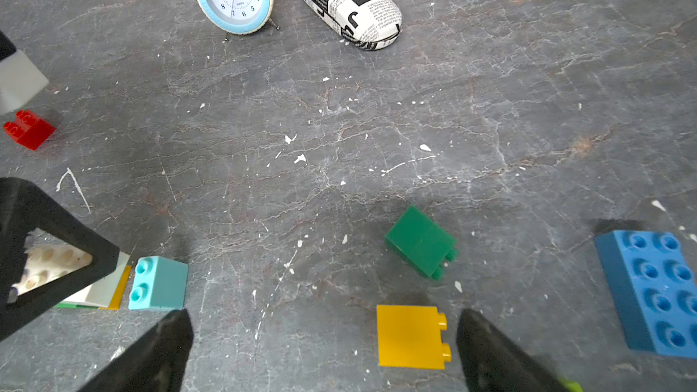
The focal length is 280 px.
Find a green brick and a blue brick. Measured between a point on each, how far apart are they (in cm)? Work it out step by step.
Green brick: pixel (419, 239), depth ≈ 20.1 cm
Blue brick: pixel (159, 282), depth ≈ 19.8 cm
Offset in the image plane ≈ 18.5 cm
Depth offset = 20.1 - 19.8 = 0.3 cm
Straight-line distance = sqrt(offset in the image plane^2 + depth offset^2) = sqrt(18.5^2 + 0.3^2) = 18.5 cm
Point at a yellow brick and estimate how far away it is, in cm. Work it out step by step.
Pixel: (408, 326)
Edges: (378, 336), (441, 337)
Apparent size = sqrt((441 - 378)^2 + (337 - 336)^2) = 63 px
Actual size ≈ 3.8 cm
Depth = focal length * actual size / apparent size = 280 * 3.8 / 63 = 16.9 cm
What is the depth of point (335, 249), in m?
0.22
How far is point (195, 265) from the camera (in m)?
0.23
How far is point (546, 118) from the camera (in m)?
0.24
